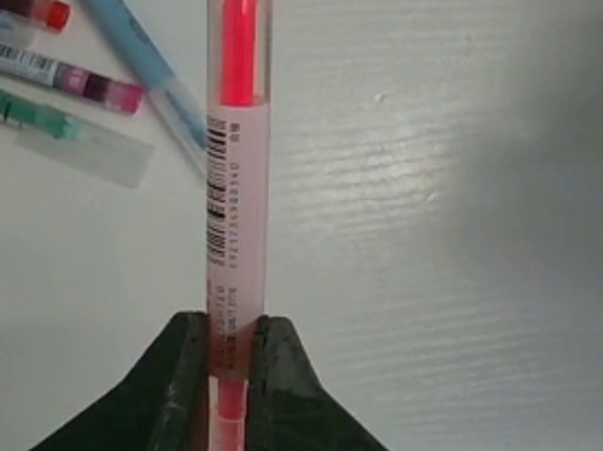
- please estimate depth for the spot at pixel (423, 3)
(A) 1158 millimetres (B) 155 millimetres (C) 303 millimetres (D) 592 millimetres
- C
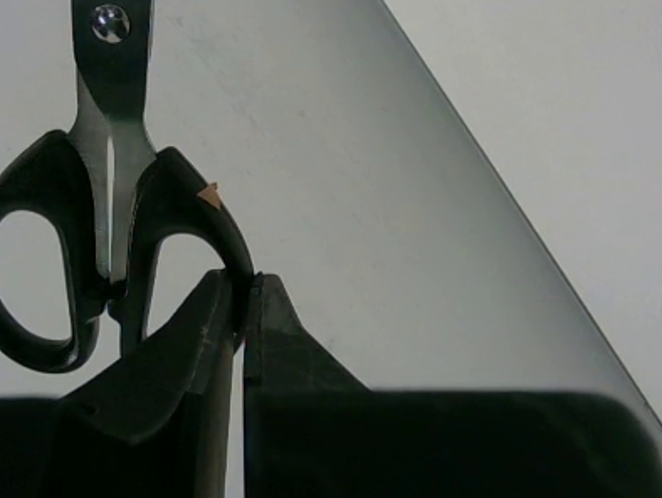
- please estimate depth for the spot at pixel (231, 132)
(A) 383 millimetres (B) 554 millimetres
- B
